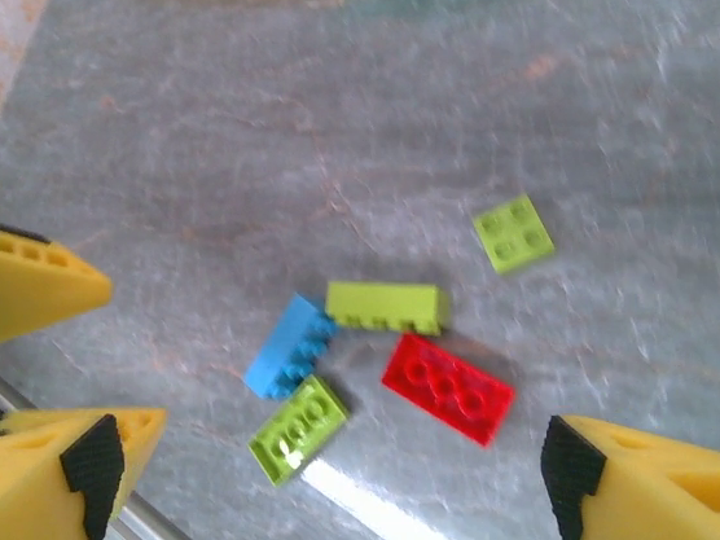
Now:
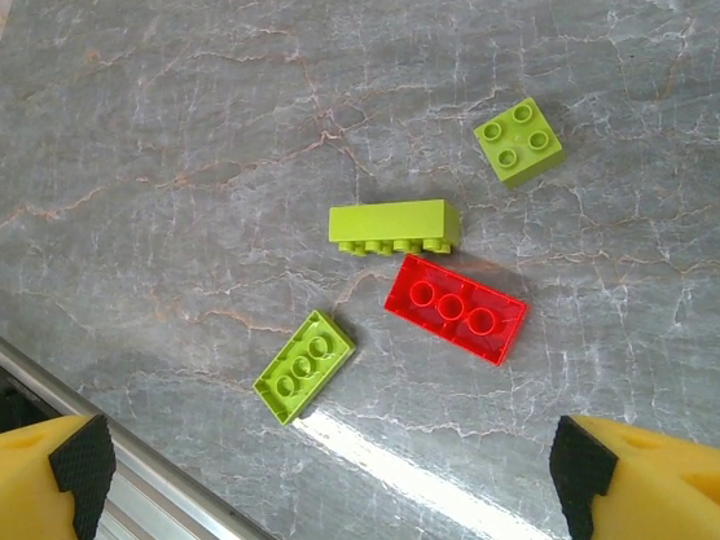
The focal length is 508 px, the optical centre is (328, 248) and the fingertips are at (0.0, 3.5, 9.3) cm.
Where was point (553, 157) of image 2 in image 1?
[545, 254]
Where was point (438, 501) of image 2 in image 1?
out of view
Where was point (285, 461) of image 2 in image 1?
[273, 521]
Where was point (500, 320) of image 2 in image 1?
[488, 402]
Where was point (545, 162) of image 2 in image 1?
[537, 257]
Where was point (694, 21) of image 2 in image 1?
[675, 140]
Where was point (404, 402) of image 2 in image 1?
[393, 471]
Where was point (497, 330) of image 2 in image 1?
[486, 412]
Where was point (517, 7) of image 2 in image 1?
[516, 106]
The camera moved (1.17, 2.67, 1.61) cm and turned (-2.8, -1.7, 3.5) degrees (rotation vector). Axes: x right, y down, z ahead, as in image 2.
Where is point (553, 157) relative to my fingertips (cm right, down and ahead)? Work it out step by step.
Match in image 1: (545, 254)
Lens distortion: small
With the camera's turn undone = (545, 254) rotated by (2.8, 1.7, -3.5) degrees = (563, 215)
Parallax in y = 215 - 157 = 58 px
Pixels from centre = 215 - 248 = -33 px
Depth = (focal length * move down - pixels from centre * move ahead) / parallax = (508 * 2.67 - (-33) * 1.61) / 58 = (1356.36 - (-53.13)) / 58 = 1409.49 / 58 = 24.3 cm
Right of the camera = (x - centre x) * depth / focal length = (553 - 328) * 24.3 / 508 = 10.8 cm
Down from the camera = (y - centre y) * depth / focal length = (157 - 248) * 24.3 / 508 = -4.4 cm
Offset = (right, down, depth) - fingertips = (10.8, -4.4, 24.3) - (0.0, 3.5, 9.3) = (10.8, -7.9, 15.0) cm
Would closing now pinch that exact spot? no
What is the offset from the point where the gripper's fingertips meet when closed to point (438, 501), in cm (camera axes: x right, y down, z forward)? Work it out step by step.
Match in image 1: out of view, so can't triangulate
Depth by eye ≈ 25.9 cm
Right of the camera ≈ 5.6 cm
Down from the camera ≈ 13.1 cm
Offset = (right, down, depth) - fingertips = (5.6, 13.1, 25.9) - (0.0, 3.5, 9.3) = (5.6, 9.6, 16.6) cm
Would closing now pinch that exact spot? no
